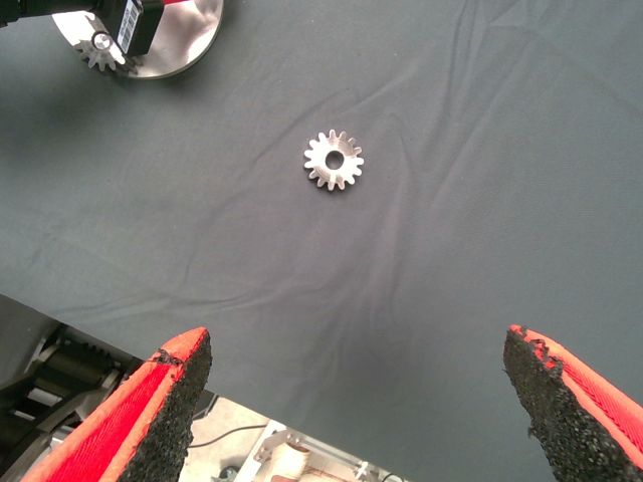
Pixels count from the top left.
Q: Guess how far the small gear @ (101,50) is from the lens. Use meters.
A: 0.300m
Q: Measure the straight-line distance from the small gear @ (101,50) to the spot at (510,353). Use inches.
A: 13.8in
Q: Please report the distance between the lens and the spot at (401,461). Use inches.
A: 15.7in
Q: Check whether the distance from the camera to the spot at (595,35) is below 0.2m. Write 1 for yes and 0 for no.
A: 0
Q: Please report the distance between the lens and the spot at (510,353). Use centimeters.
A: 9.8cm
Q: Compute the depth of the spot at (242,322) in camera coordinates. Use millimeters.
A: 362mm
